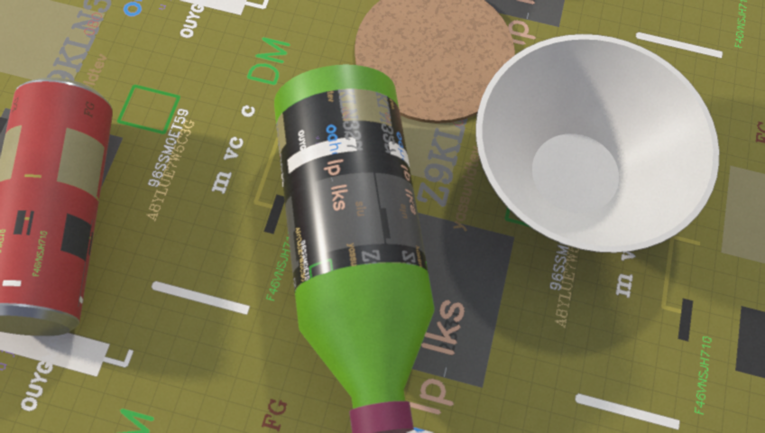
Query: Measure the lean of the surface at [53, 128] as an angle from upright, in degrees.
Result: 74
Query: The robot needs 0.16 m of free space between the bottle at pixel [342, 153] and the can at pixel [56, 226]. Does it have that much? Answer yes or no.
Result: no
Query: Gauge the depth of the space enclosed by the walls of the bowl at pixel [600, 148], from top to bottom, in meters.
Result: 0.05
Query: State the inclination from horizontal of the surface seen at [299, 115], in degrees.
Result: 38
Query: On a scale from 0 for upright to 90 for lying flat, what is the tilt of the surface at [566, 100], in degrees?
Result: 40
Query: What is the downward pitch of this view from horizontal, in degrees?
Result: 68
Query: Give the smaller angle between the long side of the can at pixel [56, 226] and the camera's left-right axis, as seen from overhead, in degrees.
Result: 89
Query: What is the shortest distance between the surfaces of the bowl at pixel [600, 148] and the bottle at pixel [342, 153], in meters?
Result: 0.04
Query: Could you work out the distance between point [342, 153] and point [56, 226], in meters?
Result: 0.15
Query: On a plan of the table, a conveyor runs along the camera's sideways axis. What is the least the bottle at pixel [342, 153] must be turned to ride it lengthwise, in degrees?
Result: 82
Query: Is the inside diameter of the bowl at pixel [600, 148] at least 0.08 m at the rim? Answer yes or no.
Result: yes
